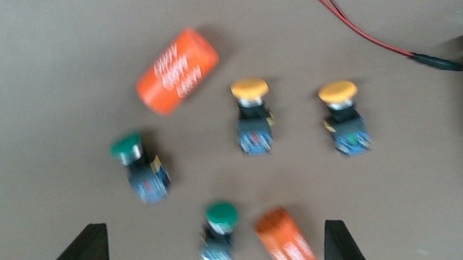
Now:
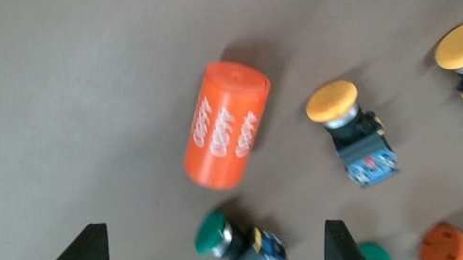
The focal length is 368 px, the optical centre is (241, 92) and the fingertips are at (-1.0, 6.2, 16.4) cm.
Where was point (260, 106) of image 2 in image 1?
[207, 70]
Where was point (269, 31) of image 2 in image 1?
[232, 28]
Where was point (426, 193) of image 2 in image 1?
[279, 181]
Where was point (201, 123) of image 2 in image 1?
[165, 59]
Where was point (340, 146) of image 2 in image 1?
[242, 119]
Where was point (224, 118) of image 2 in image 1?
[182, 63]
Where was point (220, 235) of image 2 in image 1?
[132, 149]
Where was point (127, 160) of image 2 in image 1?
[91, 68]
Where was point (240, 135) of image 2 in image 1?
[186, 82]
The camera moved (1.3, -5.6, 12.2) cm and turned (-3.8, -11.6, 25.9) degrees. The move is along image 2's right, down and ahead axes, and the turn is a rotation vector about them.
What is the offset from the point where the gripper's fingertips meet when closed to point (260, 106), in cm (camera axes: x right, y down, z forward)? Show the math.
Same point in image 1: (207, 70)
Lens distortion: small
Corrected for the turn = (207, 70) rotated by (3.8, 11.6, -25.9) degrees = (268, 47)
Parallax in y = 47 - 106 = -59 px
Pixels from centre = 47 - 92 = -45 px
Depth = (focal length * move down - pixels from centre * move ahead) / parallax = (368 * (-5.6) - (-45) * 12.2) / (-59) = (-2060.8 - (-549)) / (-59) = -1511.8 / (-59) = 25.6 cm
Right of the camera = (x - centre x) * depth / focal length = (260 - 241) * 25.6 / 368 = 1.3 cm
Down from the camera = (y - centre y) * depth / focal length = (106 - 92) * 25.6 / 368 = 1.0 cm
Offset = (right, down, depth) - fingertips = (1.3, 1.0, 25.6) - (-1.0, 6.2, 16.4) = (2.3, -5.2, 9.2) cm
Between the fingers? no
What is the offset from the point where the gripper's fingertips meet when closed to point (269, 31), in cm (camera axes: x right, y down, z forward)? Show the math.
Same point in image 1: (232, 28)
Lens distortion: small
Corrected for the turn = (232, 28) rotated by (3.8, 11.6, -25.9) degrees = (272, -3)
Parallax in y = -3 - 31 = -34 px
Pixels from centre = -3 - 92 = -95 px
Depth = (focal length * move down - pixels from centre * move ahead) / parallax = (368 * (-5.6) - (-95) * 12.2) / (-34) = (-2060.8 - (-1159)) / (-34) = -901.8 / (-34) = 26.5 cm
Right of the camera = (x - centre x) * depth / focal length = (269 - 241) * 26.5 / 368 = 2.0 cm
Down from the camera = (y - centre y) * depth / focal length = (31 - 92) * 26.5 / 368 = -4.4 cm
Offset = (right, down, depth) - fingertips = (2.0, -4.4, 26.5) - (-1.0, 6.2, 16.4) = (3.0, -10.6, 10.1) cm
Between the fingers? no
